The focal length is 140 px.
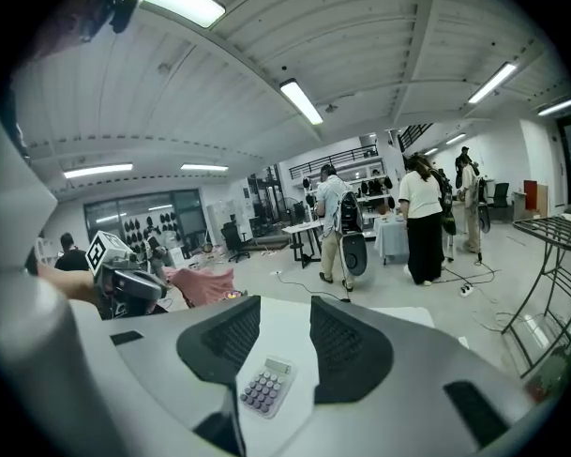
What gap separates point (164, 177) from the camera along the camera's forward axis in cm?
337.3

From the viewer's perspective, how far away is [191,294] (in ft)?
4.508

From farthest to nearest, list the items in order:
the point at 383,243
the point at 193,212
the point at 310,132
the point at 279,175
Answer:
the point at 279,175 > the point at 193,212 > the point at 310,132 > the point at 383,243

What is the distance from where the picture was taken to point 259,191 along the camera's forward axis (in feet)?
17.007

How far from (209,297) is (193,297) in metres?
0.193

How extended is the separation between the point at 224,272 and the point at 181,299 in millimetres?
1662

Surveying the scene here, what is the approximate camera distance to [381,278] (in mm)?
1699

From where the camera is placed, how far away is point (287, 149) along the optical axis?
403.3cm

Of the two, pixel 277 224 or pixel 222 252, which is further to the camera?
pixel 277 224

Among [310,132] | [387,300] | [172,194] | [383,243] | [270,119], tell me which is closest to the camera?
[387,300]

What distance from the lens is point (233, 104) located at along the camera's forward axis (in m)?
1.728

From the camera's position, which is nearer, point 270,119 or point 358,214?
point 358,214

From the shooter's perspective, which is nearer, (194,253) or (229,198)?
(194,253)

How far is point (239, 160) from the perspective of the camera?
159.30 inches

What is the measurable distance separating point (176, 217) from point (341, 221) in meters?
4.813

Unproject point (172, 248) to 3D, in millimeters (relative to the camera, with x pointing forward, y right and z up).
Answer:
(3398, -3192, -554)

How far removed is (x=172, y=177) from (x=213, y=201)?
165.3 cm

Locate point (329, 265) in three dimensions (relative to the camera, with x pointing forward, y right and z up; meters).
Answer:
(1.871, 0.610, -0.508)

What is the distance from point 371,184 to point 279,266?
270.2cm

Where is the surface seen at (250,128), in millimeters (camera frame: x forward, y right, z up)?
(2545, -730, 2086)

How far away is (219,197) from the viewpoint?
518.6 cm

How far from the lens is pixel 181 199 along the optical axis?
162.42 inches

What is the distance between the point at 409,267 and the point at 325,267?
1151mm
